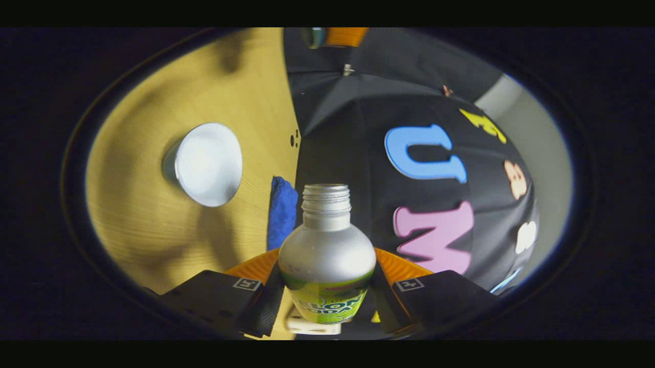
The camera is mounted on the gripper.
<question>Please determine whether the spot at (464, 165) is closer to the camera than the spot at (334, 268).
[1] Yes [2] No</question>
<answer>[2]</answer>
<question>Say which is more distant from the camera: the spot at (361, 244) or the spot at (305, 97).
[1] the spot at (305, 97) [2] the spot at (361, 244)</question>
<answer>[1]</answer>
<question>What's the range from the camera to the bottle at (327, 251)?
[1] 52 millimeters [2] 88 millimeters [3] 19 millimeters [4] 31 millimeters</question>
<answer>[2]</answer>
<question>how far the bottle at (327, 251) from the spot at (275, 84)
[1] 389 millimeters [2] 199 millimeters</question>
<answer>[1]</answer>
